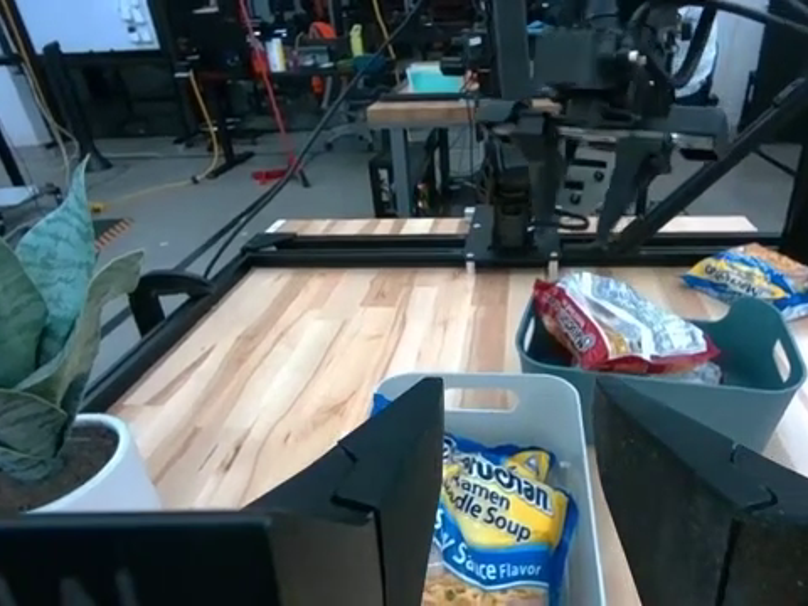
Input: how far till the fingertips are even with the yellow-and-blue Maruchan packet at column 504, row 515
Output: 14 centimetres
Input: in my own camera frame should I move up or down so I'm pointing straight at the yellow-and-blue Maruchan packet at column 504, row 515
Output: down
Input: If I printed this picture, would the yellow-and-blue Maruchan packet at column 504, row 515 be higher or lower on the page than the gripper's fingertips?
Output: lower
